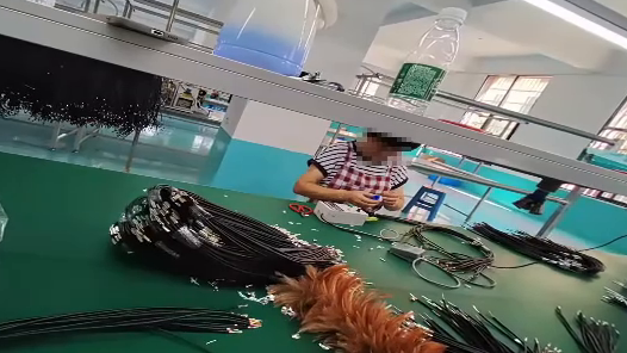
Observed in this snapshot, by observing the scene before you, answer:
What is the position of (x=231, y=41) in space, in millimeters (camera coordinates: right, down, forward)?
(-102, -217, 448)

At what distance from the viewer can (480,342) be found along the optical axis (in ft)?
2.372

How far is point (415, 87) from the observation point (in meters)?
0.513

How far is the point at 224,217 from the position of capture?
784 millimetres

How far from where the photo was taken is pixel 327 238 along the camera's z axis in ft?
3.476

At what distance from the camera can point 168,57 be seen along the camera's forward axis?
1.205 feet

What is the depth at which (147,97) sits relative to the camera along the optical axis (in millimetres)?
1809

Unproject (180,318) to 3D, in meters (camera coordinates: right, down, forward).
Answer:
(-0.185, 0.258, 0.488)

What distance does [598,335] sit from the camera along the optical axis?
3.169 ft

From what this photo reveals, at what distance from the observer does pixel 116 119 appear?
183.1 cm

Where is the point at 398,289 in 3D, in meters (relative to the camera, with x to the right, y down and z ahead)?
(0.185, 0.339, 0.866)

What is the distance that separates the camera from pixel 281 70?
47.3cm
